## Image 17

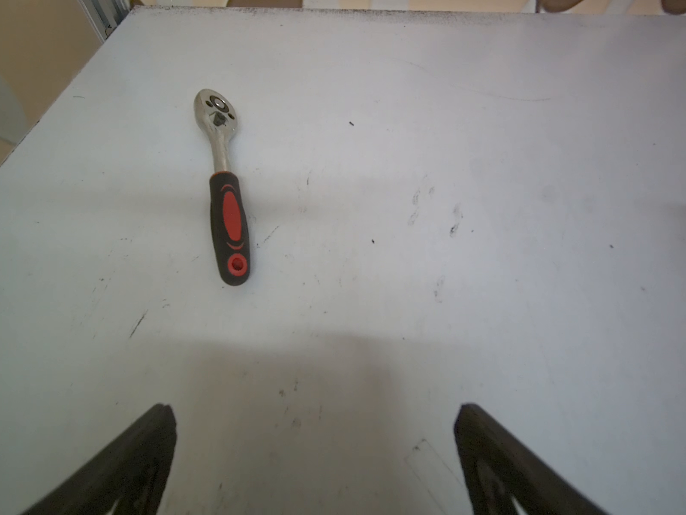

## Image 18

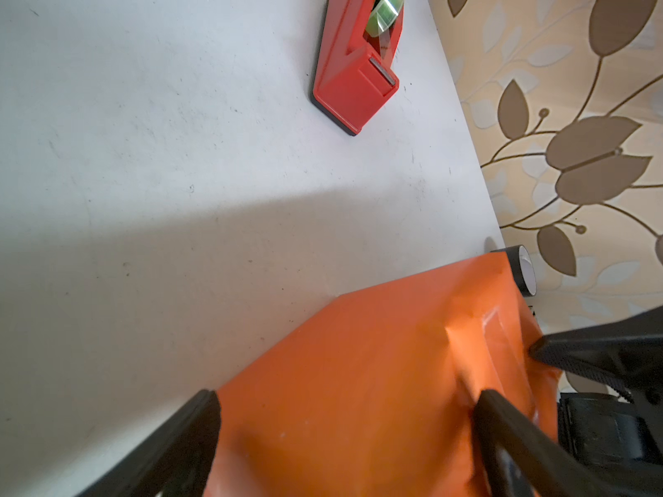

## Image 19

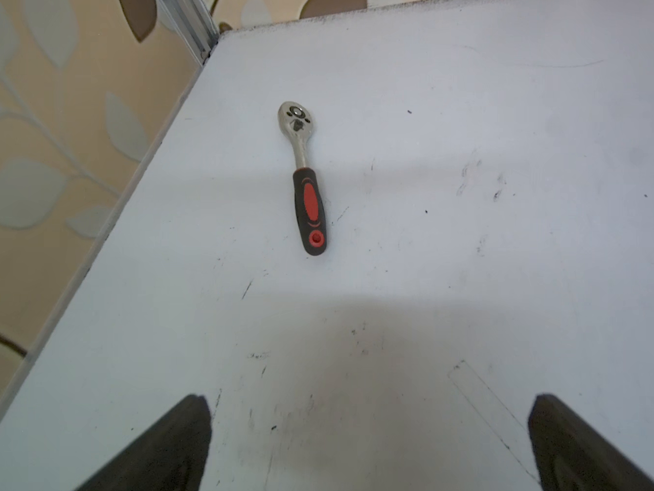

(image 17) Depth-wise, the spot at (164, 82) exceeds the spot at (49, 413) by 12 centimeters.
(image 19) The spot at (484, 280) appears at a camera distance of 19 centimeters.
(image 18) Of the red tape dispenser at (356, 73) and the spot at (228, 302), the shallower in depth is the spot at (228, 302).
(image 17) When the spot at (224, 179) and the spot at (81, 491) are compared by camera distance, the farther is the spot at (224, 179).
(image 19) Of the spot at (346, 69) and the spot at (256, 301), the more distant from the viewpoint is the spot at (346, 69).
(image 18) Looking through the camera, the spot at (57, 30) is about 15 centimeters away.
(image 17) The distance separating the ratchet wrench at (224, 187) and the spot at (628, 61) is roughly 37 centimeters.
